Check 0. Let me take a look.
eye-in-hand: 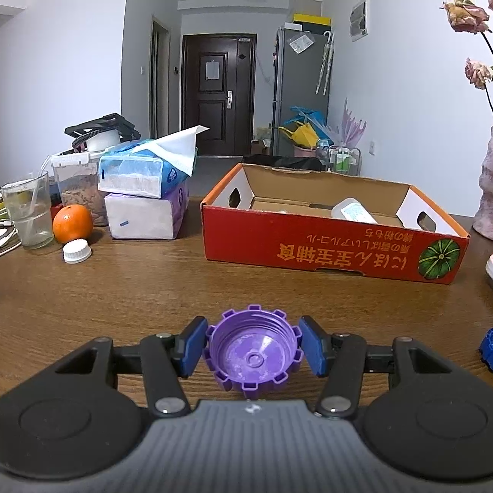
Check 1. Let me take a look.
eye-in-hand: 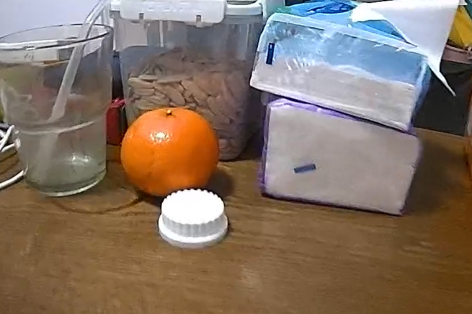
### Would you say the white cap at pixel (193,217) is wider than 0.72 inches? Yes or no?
yes

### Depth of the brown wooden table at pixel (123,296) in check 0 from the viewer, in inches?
10.8 inches

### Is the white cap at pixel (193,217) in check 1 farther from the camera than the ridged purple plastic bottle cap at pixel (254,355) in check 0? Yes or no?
yes

